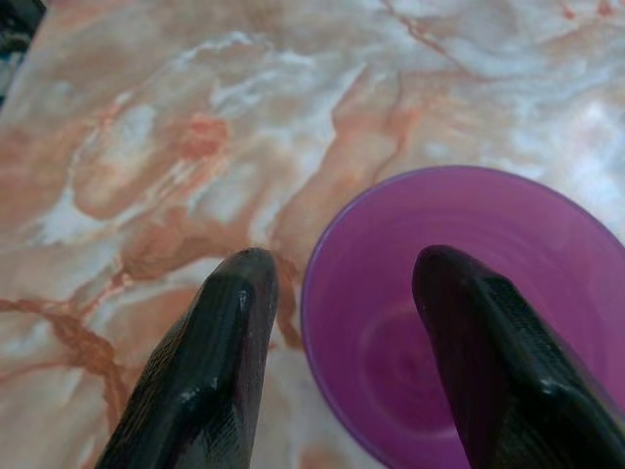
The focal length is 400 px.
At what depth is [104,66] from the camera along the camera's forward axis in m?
0.310

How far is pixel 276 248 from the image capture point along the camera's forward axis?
7.51 inches

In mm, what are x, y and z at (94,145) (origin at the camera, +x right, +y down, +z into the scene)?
(-146, -58, 257)

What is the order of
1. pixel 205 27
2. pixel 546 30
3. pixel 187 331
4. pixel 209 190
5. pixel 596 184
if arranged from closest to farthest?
pixel 187 331, pixel 596 184, pixel 209 190, pixel 546 30, pixel 205 27

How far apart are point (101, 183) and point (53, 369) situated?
111 millimetres

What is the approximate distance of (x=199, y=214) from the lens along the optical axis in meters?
0.211

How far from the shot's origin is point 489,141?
0.210m

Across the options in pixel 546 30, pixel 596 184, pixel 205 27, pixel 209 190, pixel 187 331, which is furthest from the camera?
pixel 205 27

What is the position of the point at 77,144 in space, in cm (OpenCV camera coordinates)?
(-15.9, -5.9, 26.1)

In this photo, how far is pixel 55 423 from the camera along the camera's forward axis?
160 mm

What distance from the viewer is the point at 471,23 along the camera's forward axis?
0.271 m

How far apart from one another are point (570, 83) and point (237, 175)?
0.198 meters

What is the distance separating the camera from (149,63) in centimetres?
30.2

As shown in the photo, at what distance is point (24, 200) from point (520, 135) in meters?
0.289

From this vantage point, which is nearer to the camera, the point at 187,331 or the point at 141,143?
the point at 187,331

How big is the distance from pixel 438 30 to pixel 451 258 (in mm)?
241

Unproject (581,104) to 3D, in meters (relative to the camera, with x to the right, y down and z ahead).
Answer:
(0.146, -0.071, 0.216)

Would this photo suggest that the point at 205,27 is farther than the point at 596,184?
Yes

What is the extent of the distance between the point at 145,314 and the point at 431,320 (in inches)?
5.41

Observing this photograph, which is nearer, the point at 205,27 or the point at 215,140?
the point at 215,140

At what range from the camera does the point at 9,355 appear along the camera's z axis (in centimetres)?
18.0

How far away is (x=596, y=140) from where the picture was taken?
0.201 m

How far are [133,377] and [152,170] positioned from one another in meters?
0.121
